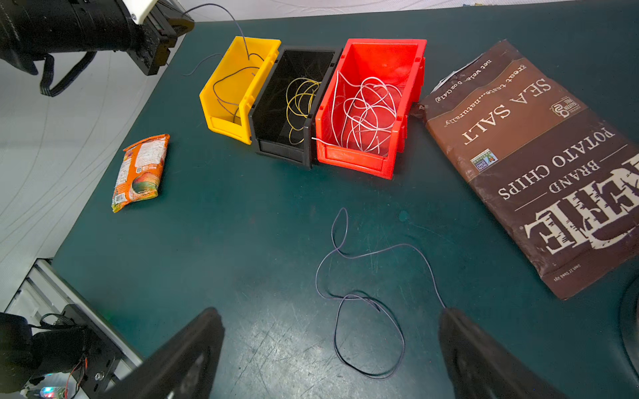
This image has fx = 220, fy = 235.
(1) Tell the distance of the fingers tips to the red bin near (353,158). Measure in inches. Just the number.
Solution: 10.5
(2) Can you confirm the jaws are lined up with the black bin near (284,152) to within 2 in? Yes or no?
Solution: No
(3) How far does the arm still need to advance before the fingertips are even with the black bin near (284,152)? Measure in inches. Just the number.
Solution: 12.1
